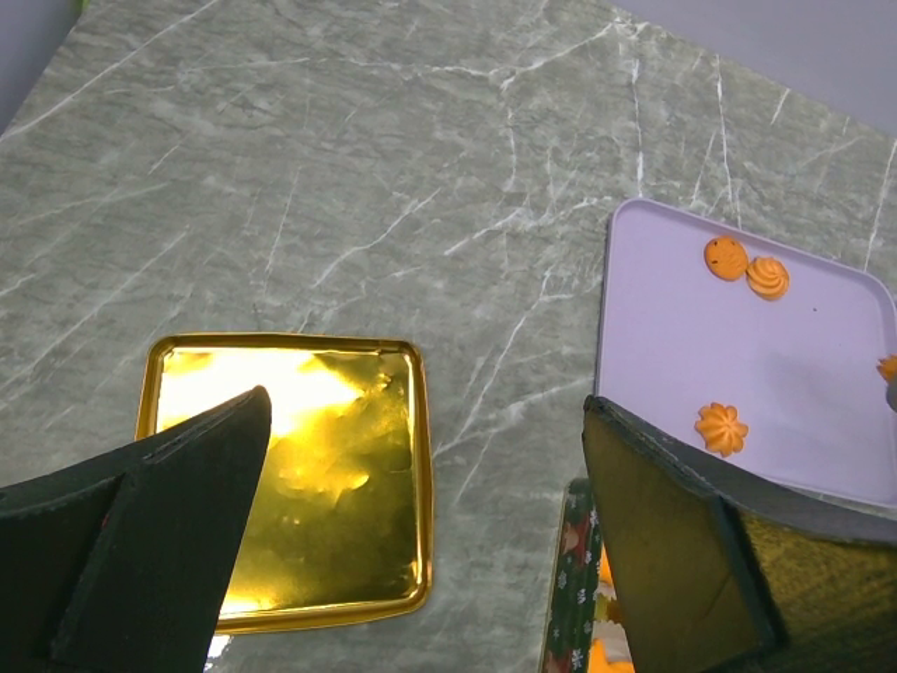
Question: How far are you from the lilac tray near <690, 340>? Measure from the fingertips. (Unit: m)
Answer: about 0.375m

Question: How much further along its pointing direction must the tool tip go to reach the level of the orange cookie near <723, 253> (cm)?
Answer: about 29.4cm

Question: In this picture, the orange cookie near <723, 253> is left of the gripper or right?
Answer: right

